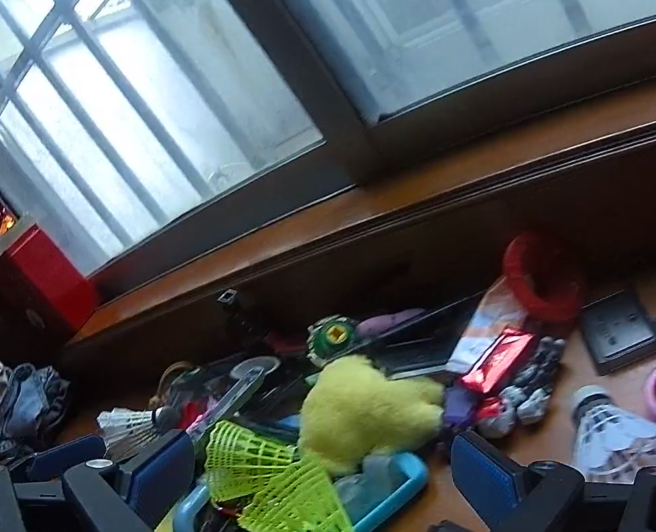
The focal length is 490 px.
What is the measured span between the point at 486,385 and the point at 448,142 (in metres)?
0.241

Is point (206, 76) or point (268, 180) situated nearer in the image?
point (268, 180)

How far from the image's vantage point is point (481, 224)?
362mm

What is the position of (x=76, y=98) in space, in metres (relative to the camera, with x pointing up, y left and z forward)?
(0.290, 0.413, 0.727)

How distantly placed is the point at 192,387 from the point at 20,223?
506 millimetres

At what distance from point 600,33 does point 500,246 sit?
207 mm

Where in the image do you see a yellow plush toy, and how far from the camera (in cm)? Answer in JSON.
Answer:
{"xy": [365, 409], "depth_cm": 30.5}

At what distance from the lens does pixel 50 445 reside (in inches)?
27.57

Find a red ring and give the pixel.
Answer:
(545, 275)

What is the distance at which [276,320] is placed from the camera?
19.45 inches

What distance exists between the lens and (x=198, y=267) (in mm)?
594

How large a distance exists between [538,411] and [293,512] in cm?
15.6

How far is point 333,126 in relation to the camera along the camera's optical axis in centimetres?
47.2

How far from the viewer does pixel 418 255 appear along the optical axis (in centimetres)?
39.7

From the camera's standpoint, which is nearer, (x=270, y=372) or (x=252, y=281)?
(x=270, y=372)

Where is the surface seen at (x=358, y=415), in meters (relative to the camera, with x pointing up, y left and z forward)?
(-0.093, -0.019, 0.305)

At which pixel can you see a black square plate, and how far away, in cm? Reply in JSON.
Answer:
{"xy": [620, 332], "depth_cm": 27.7}

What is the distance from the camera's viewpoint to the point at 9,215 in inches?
30.62

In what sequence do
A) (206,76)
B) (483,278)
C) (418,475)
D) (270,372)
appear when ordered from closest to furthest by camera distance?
(418,475), (483,278), (270,372), (206,76)

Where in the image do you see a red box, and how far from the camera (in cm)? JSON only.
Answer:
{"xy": [42, 275], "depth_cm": 73.1}

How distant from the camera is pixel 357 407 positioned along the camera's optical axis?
0.307 m
